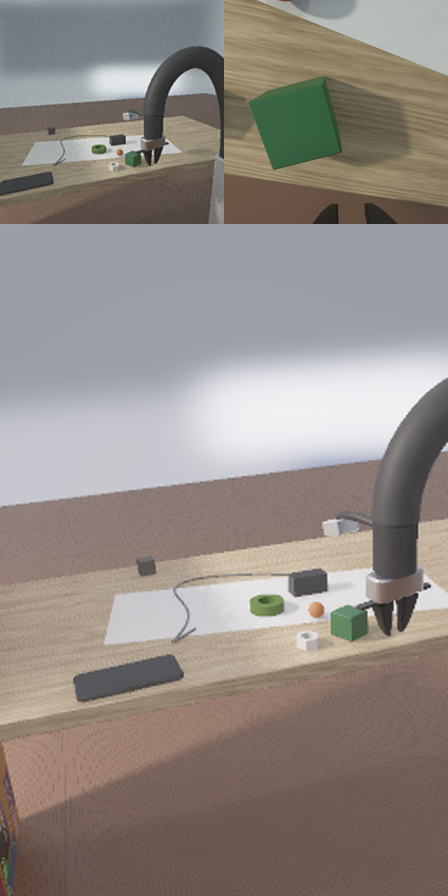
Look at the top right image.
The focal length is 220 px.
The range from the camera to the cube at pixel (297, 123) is 0.116 m.
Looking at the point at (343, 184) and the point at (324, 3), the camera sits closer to the point at (324, 3).
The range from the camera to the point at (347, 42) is 0.146 m.
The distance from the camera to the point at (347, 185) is 0.173 m.
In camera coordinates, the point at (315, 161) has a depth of 0.167 m.
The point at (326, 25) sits 0.142 m from the camera.
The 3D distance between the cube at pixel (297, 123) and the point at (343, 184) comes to 0.082 m.
